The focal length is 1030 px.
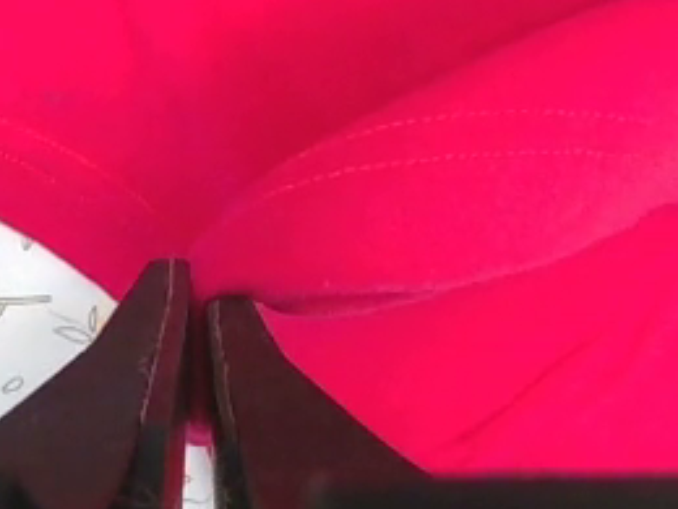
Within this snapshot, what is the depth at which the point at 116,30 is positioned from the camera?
25.1 centimetres

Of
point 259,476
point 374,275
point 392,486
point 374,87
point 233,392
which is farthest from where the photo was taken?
point 374,87

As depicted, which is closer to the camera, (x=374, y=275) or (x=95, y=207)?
(x=374, y=275)

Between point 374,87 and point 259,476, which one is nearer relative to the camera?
point 259,476

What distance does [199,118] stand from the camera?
25.8 centimetres

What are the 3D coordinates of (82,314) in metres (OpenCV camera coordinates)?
(-0.070, 0.016, 0.275)

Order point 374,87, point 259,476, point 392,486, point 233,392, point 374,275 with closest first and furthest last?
1. point 392,486
2. point 259,476
3. point 233,392
4. point 374,275
5. point 374,87

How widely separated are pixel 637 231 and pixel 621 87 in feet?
0.170

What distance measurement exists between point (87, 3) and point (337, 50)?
2.52 inches

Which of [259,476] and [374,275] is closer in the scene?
[259,476]

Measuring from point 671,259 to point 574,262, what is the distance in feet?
0.072

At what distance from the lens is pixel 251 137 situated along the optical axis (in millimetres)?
259

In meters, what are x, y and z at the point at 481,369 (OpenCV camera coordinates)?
(0.034, 0.027, 0.258)

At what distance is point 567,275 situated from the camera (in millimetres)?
251

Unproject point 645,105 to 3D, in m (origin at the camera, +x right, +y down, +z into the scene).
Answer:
(0.059, -0.029, 0.207)

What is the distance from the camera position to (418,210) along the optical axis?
178 millimetres

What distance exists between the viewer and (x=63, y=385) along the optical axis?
9.6cm

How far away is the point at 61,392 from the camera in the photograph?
9.3 centimetres

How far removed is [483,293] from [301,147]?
0.057 meters

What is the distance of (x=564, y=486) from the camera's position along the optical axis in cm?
3.5

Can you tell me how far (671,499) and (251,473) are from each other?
0.045m

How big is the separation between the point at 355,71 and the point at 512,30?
0.127 ft

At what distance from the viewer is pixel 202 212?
0.869 feet
